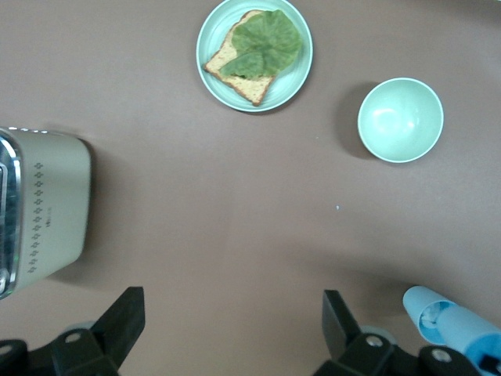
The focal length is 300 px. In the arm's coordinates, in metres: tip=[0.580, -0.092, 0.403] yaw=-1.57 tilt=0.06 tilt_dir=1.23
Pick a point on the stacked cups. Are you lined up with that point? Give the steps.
Stacked cups: at (451, 316)
Going straight down, the gripper lands at: (260, 209)
Gap right in the image ≈ 0.279 m
Gap up in the image ≈ -0.145 m
Image right, in the arm's axes = (cos(yaw), sin(yaw)) = (cos(-1.57), sin(-1.57)) = (0.001, -1.000)
Image up, in the arm's axes = (-sin(yaw), cos(yaw)) = (1.000, 0.001)
Move = gap right × image right + gap up × image up = 0.279 × (0.001, -1.000) + (-0.145) × (1.000, 0.001) = (-0.145, -0.279) m
New position = tip + move = (0.580, -0.092) + (-0.145, -0.279) = (0.435, -0.371) m
Length of the move = √((-0.145)² + (-0.279)²) = 0.314 m
Lined up (within 0.02 m)? 0.314 ≥ 0.02, so no
